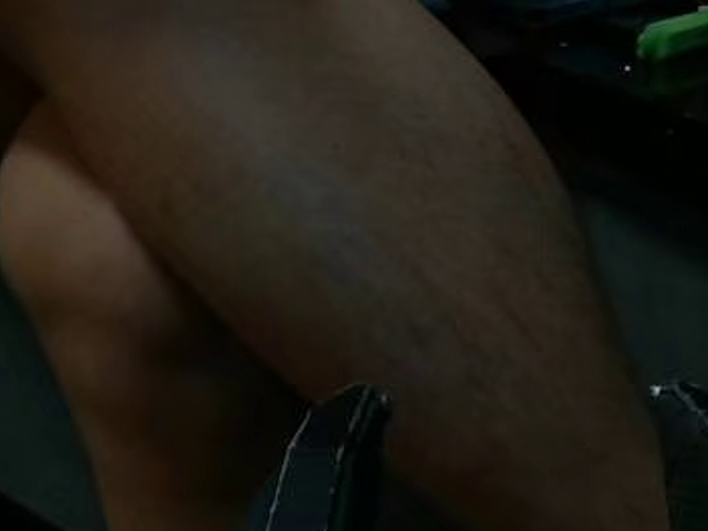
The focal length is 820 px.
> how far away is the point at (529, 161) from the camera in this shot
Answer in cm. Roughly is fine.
23
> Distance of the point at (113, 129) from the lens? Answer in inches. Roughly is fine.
8
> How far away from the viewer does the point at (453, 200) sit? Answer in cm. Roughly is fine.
22
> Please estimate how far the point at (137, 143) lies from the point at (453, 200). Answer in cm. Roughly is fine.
8
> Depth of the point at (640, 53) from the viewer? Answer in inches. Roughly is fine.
21
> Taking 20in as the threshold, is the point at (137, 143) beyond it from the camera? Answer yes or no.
No
